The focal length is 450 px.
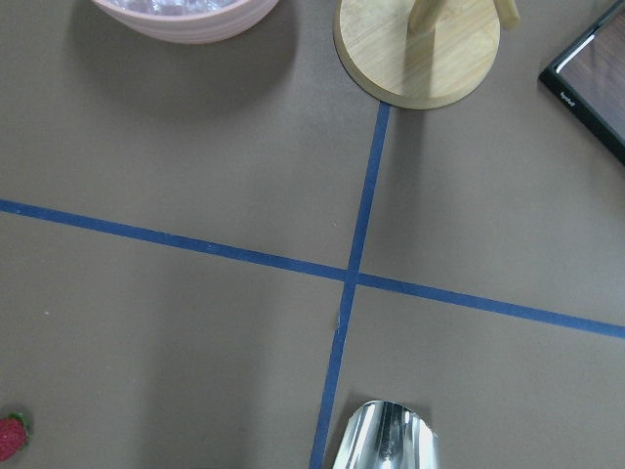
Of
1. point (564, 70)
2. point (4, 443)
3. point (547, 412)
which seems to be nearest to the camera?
point (4, 443)

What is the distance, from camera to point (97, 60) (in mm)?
399

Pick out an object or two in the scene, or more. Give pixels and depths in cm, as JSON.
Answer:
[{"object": "metal scoop", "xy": [387, 436], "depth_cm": 35.6}]

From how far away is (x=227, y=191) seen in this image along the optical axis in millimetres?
388

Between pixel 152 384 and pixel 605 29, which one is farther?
pixel 605 29

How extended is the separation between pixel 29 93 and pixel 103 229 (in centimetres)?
13.8

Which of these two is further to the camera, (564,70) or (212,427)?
(564,70)

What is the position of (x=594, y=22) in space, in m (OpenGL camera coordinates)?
(0.258, 0.193, -0.413)

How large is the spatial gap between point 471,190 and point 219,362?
0.261 m

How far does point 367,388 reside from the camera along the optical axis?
0.372 meters

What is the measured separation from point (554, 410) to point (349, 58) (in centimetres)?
34.7

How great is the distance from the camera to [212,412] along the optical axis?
0.366m

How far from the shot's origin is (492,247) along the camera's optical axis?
1.279 feet

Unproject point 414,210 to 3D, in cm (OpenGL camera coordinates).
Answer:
(8.7, 2.0, -39.2)

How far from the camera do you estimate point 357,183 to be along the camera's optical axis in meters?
0.393

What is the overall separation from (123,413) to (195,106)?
26.4 centimetres

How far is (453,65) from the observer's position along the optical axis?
398mm

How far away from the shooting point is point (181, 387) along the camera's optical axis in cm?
36.7
